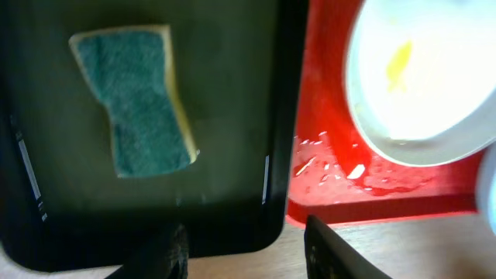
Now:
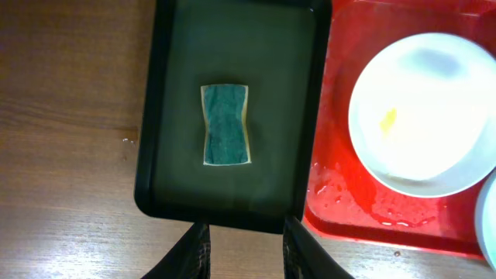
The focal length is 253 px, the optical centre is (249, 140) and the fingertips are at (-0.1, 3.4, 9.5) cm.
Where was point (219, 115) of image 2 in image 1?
[122, 95]
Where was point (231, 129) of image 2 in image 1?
[151, 115]
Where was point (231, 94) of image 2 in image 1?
[134, 51]
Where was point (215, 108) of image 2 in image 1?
[110, 84]
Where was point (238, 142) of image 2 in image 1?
[168, 135]
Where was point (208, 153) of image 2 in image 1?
[120, 159]
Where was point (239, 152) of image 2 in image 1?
[173, 151]
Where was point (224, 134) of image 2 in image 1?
[139, 128]
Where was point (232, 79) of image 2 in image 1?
[132, 14]
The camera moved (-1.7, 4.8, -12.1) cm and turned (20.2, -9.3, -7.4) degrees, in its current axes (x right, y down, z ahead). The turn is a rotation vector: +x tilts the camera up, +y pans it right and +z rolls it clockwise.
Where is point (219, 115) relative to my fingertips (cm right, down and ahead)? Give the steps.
In image 1: (122, 95)
Lens distortion: small
Corrected for the turn = (122, 95) rotated by (-20.2, 9.3, 7.4) degrees = (172, 173)
Parallax in y = 173 - 115 = 58 px
Pixels from centre = 173 - 140 = 33 px
Depth = (focal length × move down - pixels from centre × move ahead) / parallax = (253 × 4.8 - 33 × (-12.1)) / 58 = (1214.4 - (-399.3)) / 58 = 1613.7 / 58 = 27.8 cm
Right of the camera = (x - centre x) × depth / focal length = (219 - 249) × 27.8 / 253 = -3.3 cm
Down from the camera = (y - centre y) × depth / focal length = (115 - 140) × 27.8 / 253 = -2.7 cm
Offset = (right, down, depth) - fingertips = (-3.3, -2.7, 27.8) - (-0.1, 3.4, 9.5) = (-3.2, -6.1, 18.3) cm
Between the fingers? no
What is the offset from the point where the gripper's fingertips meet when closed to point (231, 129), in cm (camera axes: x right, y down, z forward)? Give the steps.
In image 1: (151, 115)
Lens distortion: small
Corrected for the turn = (151, 115) rotated by (-20.2, 9.3, 7.4) degrees = (193, 195)
Parallax in y = 195 - 129 = 66 px
Pixels from centre = 195 - 140 = 55 px
Depth = (focal length × move down - pixels from centre × move ahead) / parallax = (253 × 4.8 - 55 × (-12.1)) / 66 = (1214.4 - (-665.5)) / 66 = 1879.9 / 66 = 28.5 cm
Right of the camera = (x - centre x) × depth / focal length = (231 - 249) × 28.5 / 253 = -2.0 cm
Down from the camera = (y - centre y) × depth / focal length = (129 - 140) × 28.5 / 253 = -1.2 cm
Offset = (right, down, depth) - fingertips = (-2.0, -1.2, 28.5) - (-0.1, 3.4, 9.5) = (-1.9, -4.6, 19.0) cm
Between the fingers? no
